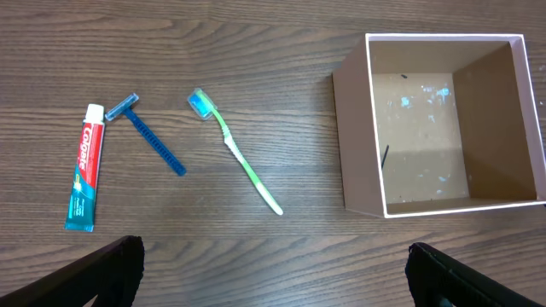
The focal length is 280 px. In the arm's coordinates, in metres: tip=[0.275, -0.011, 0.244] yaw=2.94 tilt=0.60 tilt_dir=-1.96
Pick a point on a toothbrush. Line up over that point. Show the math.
Toothbrush: at (201, 103)
Spot straight below the gripper: (245, 208)
Gap right in the image: about -0.058 m
Gap up in the image: about 0.127 m
Image right, in the arm's axes = (cos(yaw), sin(yaw)) = (cos(2.94), sin(2.94)) = (-0.980, 0.200)
Image up, in the arm's axes = (-sin(yaw), cos(yaw)) = (-0.200, -0.980)
Move = gap right * image right + gap up * image up = -0.058 * (-0.980, 0.200) + 0.127 * (-0.200, -0.980) = (0.031, -0.136) m
Goal = tip + move = (0.275, -0.011) + (0.031, -0.136) = (0.306, -0.147) m
Length of the move = sqrt(0.031^2 + (-0.136)^2) = 0.139 m
Lined up already (within 0.02 m)? 0.139 >= 0.02, so no
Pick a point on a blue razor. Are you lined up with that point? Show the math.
Blue razor: at (122, 107)
Spot straight below the gripper: (245, 208)
Gap right in the image: about -0.148 m
Gap up in the image: about 0.117 m
Image right, in the arm's axes = (cos(yaw), sin(yaw)) = (cos(2.94), sin(2.94)) = (-0.980, 0.200)
Image up, in the arm's axes = (-sin(yaw), cos(yaw)) = (-0.200, -0.980)
Move = gap right * image right + gap up * image up = -0.148 * (-0.980, 0.200) + 0.117 * (-0.200, -0.980) = (0.122, -0.144) m
Goal = tip + move = (0.275, -0.011) + (0.122, -0.144) = (0.397, -0.155) m
Length of the move = sqrt(0.122^2 + (-0.144)^2) = 0.189 m
Lined up (within 0.02 m)? 0.189 >= 0.02, so no
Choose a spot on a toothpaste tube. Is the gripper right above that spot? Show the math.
Toothpaste tube: at (80, 217)
Spot straight below the gripper: (245, 208)
Gap right in the image: about -0.186 m
Gap up in the image: about -0.010 m
Image right, in the arm's axes = (cos(yaw), sin(yaw)) = (cos(2.94), sin(2.94)) = (-0.980, 0.200)
Image up, in the arm's axes = (-sin(yaw), cos(yaw)) = (-0.200, -0.980)
Move = gap right * image right + gap up * image up = -0.186 * (-0.980, 0.200) + (-0.010) * (-0.200, -0.980) = (0.184, -0.027) m
Goal = tip + move = (0.275, -0.011) + (0.184, -0.027) = (0.459, -0.038) m
Length of the move = sqrt(0.184^2 + (-0.027)^2) = 0.186 m
Lined up (within 0.02 m)? 0.186 >= 0.02, so no
